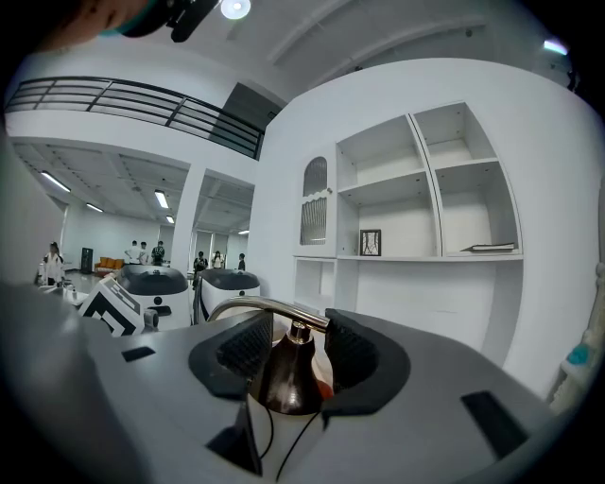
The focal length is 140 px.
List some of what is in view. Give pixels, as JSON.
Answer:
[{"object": "dark bronze cap", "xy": [284, 378]}]

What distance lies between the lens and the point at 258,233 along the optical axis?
172.7cm

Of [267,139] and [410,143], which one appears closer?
[410,143]

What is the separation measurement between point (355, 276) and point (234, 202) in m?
3.079

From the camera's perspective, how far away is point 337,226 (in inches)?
25.05

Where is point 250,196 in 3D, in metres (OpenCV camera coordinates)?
(-1.043, -0.880, 2.682)

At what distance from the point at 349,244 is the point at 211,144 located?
225.5 centimetres

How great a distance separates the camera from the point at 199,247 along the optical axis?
5357mm

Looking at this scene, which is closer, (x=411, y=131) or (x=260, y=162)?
(x=411, y=131)

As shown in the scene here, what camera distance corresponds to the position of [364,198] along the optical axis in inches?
27.19

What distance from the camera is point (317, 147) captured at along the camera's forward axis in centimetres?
118.7

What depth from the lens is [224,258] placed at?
18.855ft

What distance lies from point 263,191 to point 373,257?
168.4 centimetres

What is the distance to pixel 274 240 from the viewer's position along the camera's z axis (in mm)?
1445

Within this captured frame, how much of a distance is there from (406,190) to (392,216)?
0.166m

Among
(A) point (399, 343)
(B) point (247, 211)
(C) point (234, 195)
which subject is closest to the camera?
(A) point (399, 343)

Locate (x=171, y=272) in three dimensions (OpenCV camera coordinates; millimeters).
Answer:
(-908, 225, 775)

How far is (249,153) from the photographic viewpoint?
223.1 cm
